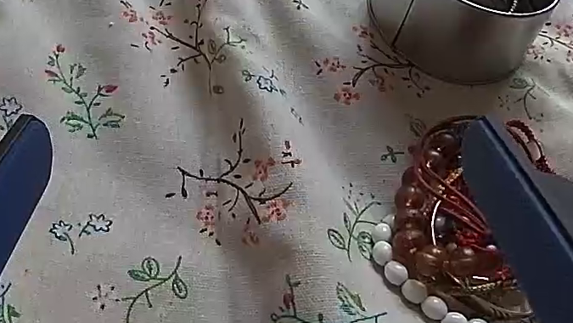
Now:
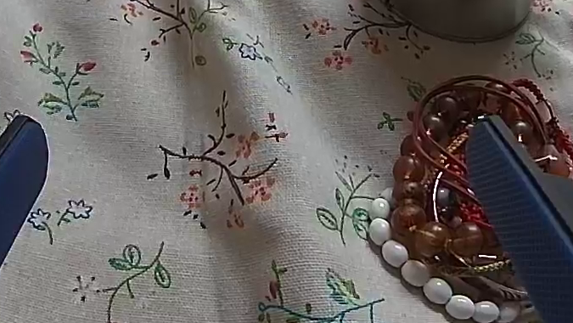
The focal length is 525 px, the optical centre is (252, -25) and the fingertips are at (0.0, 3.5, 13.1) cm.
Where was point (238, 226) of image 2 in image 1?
[254, 243]
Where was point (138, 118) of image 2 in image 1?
[157, 140]
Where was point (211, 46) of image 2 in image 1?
[230, 77]
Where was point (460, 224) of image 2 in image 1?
[456, 249]
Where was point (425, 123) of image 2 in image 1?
[425, 156]
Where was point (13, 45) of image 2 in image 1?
[37, 63]
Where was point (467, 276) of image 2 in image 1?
[461, 295]
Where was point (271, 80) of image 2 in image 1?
[285, 111]
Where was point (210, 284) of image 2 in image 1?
[225, 296]
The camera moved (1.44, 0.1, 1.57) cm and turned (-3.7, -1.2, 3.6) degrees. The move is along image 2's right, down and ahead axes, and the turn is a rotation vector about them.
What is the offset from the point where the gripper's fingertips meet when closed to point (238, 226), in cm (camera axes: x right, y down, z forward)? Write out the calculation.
Same point in image 1: (254, 243)
Lens distortion: too large to triangulate
Depth ~ 16.1 cm
Right of the camera ~ -0.4 cm
Down from the camera ~ 8.4 cm
Offset = (right, down, depth) - fingertips = (-0.4, 8.4, 16.1) - (0.0, 3.5, 13.1) = (-0.4, 4.9, 3.0) cm
Between the fingers? no
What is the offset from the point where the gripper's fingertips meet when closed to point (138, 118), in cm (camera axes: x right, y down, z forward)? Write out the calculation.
Same point in image 1: (157, 140)
Lens distortion: small
Corrected for the turn = (157, 140) rotated by (3.7, 1.2, -3.6) degrees = (179, 108)
Parallax in x = 179 - 138 = 41 px
Pixels from centre = 179 - 252 = -73 px
Depth = (focal length * move right - pixels from centre * move ahead) / parallax = (525 * 1.44 - (-73) * 1.57) / 41 = (756 - (-114.61)) / 41 = 870.61 / 41 = 21.2 cm
Right of the camera ~ -4.8 cm
Down from the camera ~ 6.0 cm
Offset = (right, down, depth) - fingertips = (-4.8, 6.0, 21.2) - (0.0, 3.5, 13.1) = (-4.8, 2.5, 8.1) cm
Between the fingers? no
